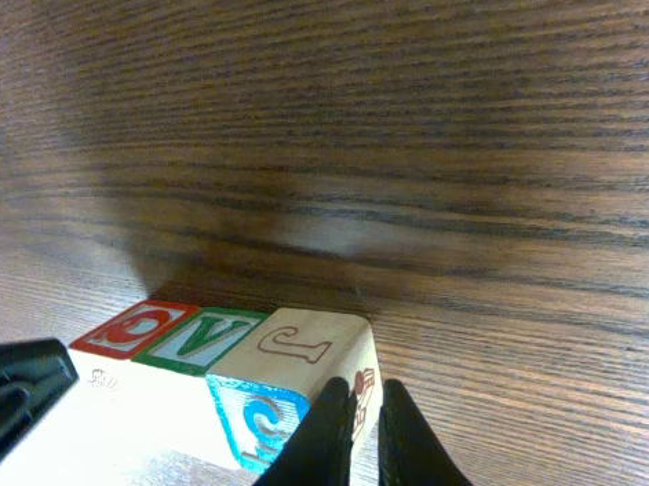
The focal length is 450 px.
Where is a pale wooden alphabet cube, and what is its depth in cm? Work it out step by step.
Position in the image: (309, 346)
Endpoints: (215, 403), (377, 367)
Span in the image = sqrt((377 - 215)**2 + (403 - 367)**2) = 166 px
Actual span ~ 4.1 cm
Distance = focal length * actual span / span in the image = 450 * 4.1 / 166 = 11.1 cm
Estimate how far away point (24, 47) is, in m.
0.136
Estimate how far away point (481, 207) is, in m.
0.091
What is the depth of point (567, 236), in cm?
8.6
